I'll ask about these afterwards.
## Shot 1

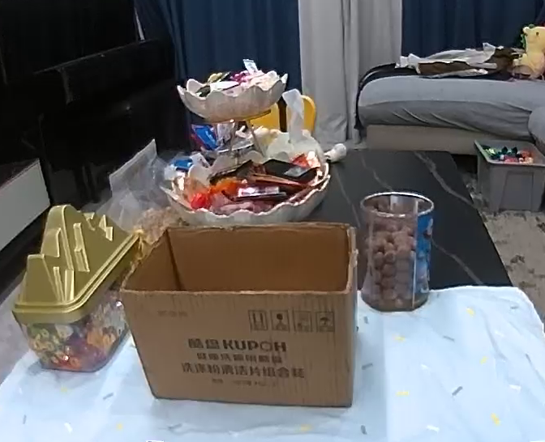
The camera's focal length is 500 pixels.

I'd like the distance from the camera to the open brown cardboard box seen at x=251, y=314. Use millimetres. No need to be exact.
466
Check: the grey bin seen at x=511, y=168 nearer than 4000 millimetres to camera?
Yes.
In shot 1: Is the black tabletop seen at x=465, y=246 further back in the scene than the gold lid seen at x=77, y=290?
Yes.
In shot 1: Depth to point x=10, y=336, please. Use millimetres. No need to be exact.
1442
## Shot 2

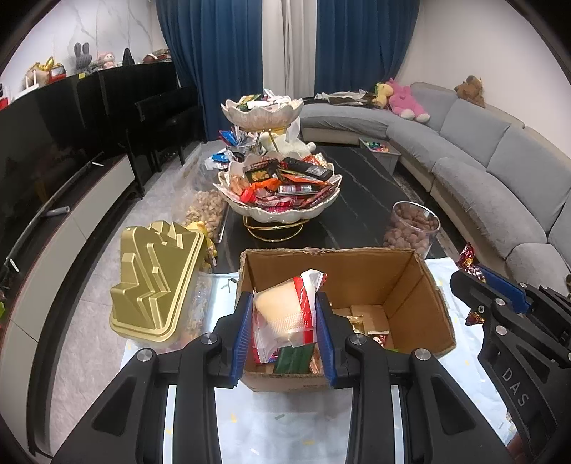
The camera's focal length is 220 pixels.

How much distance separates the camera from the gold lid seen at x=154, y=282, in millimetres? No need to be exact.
249
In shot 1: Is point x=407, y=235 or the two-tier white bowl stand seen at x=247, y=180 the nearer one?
point x=407, y=235
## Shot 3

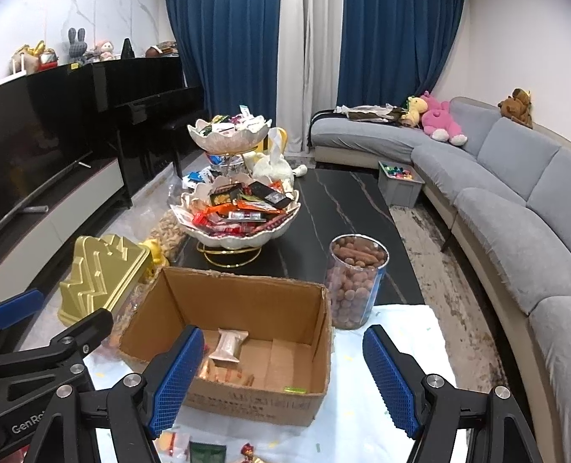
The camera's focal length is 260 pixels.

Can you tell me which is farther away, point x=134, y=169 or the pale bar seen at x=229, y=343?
point x=134, y=169
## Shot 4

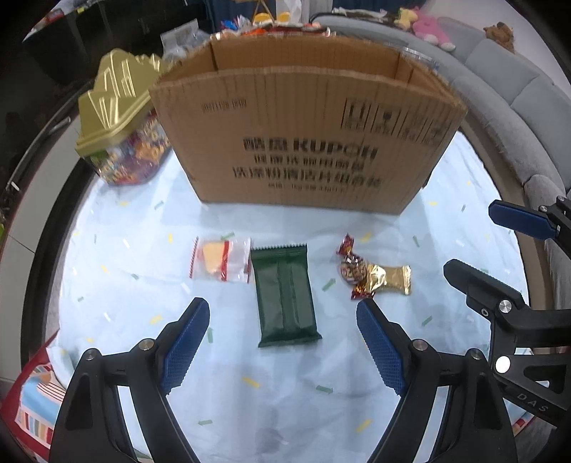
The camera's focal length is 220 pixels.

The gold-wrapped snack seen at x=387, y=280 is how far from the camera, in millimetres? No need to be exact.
189
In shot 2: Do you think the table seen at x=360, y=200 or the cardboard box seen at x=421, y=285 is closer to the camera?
cardboard box
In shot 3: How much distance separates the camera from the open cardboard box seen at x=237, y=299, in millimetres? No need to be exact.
348
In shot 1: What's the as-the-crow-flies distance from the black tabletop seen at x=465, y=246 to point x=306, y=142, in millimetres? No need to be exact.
460
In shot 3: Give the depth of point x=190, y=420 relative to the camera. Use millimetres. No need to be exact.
280
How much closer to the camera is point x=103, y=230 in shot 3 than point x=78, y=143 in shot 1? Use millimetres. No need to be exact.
736
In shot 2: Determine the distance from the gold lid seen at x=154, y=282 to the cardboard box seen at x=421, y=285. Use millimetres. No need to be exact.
351
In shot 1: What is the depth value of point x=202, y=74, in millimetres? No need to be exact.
2847
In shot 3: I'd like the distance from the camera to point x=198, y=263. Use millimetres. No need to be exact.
570
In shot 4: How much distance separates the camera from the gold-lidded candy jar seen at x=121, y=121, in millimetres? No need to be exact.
178
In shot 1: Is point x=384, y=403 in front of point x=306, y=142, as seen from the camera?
Yes.
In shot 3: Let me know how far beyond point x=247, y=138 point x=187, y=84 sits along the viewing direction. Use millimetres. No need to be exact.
1776
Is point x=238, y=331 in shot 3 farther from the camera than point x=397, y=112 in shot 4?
Yes.
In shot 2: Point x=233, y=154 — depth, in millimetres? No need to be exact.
676
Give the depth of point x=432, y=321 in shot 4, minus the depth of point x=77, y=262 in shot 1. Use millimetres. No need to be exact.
-441
